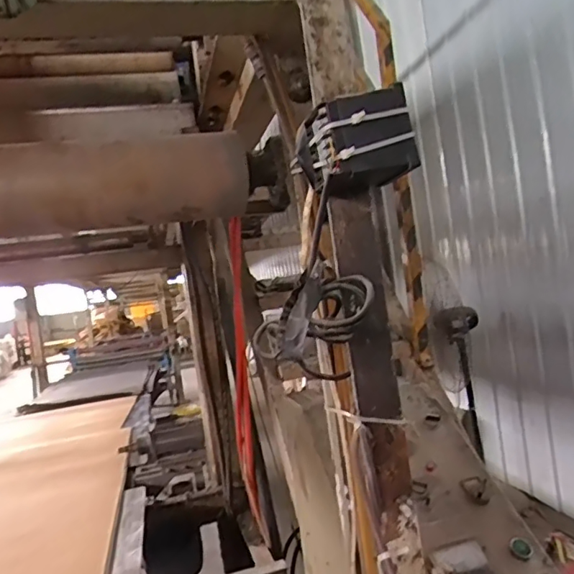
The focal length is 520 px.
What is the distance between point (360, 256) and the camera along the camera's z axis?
0.497 meters

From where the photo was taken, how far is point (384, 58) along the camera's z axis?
1742 mm

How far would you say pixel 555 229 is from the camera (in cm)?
264.9

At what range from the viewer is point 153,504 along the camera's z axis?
166.8cm

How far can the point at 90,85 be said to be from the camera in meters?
1.170

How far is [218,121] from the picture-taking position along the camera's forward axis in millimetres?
1168

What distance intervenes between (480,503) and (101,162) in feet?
2.256

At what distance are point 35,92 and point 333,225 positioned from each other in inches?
37.18

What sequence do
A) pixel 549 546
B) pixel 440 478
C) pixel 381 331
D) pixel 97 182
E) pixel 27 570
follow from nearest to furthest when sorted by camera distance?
pixel 381 331 < pixel 97 182 < pixel 440 478 < pixel 27 570 < pixel 549 546

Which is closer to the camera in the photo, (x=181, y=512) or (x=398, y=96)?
(x=398, y=96)

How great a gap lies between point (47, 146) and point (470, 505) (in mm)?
732

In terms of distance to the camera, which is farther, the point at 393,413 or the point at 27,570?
the point at 27,570

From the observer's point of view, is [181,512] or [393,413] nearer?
[393,413]

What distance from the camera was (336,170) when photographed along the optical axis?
41.4 cm

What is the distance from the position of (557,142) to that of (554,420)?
132.4cm

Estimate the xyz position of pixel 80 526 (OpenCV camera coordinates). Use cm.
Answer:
(-62.5, 72.2, 156.3)

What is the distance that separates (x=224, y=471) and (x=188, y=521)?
19.4 centimetres

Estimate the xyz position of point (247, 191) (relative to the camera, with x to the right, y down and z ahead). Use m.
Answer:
(-0.045, -0.108, 0.589)

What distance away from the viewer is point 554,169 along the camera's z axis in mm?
2502

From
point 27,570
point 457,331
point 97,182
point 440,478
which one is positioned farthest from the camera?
point 457,331

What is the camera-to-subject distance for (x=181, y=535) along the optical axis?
1689 mm

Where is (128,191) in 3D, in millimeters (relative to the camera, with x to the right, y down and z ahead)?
(-165, -99, 539)

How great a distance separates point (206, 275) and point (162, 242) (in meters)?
0.274
